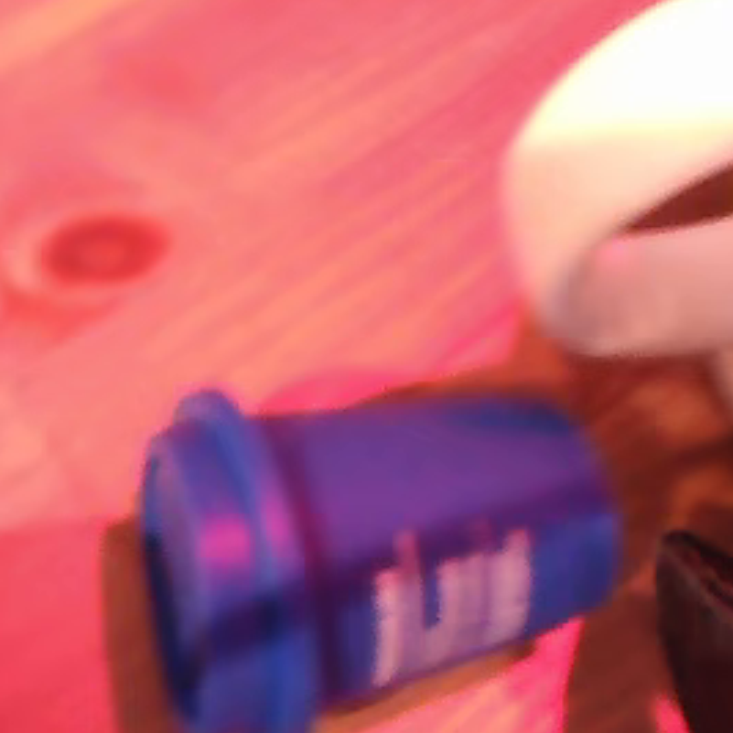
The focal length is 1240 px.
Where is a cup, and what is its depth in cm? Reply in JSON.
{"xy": [347, 553], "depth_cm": 11.1}
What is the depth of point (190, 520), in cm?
11.2
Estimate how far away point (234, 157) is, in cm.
16.6
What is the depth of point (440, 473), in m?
0.118
